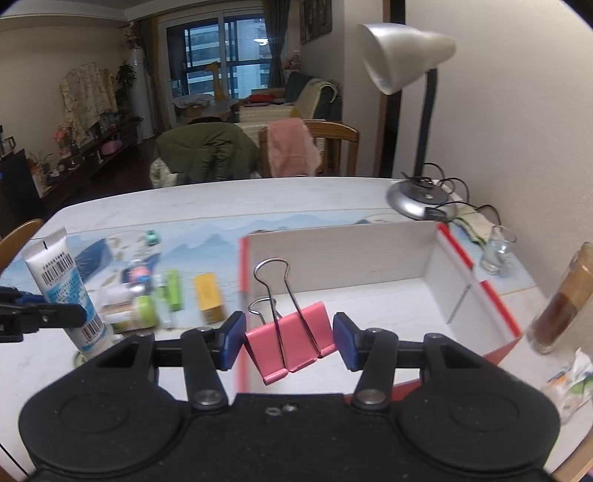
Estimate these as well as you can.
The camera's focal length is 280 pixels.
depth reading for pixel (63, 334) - 332 mm
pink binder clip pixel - (293, 341)
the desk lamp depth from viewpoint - 567 mm
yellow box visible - yes
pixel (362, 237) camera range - 362 mm
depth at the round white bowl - no round white bowl visible
